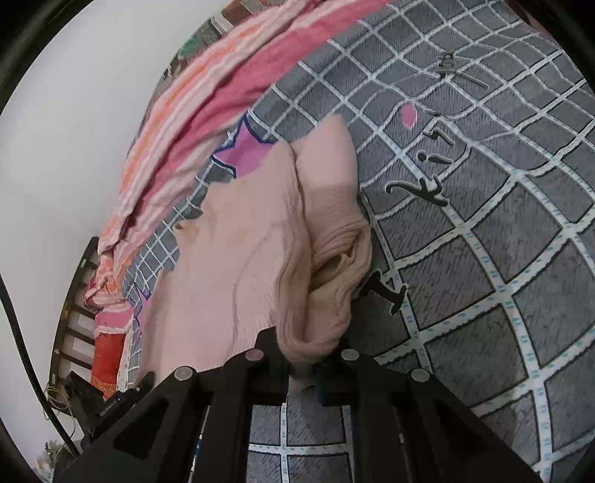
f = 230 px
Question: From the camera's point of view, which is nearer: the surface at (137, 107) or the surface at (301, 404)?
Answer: The surface at (301, 404), by the look of it.

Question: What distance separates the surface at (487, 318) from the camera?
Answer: About 0.064 m.

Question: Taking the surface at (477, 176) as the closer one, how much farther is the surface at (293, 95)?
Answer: 0.119 m.

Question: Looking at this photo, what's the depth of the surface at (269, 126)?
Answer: I'd estimate 0.237 m.

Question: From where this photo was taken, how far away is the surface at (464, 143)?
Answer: It's roughly 0.103 m from the lens.

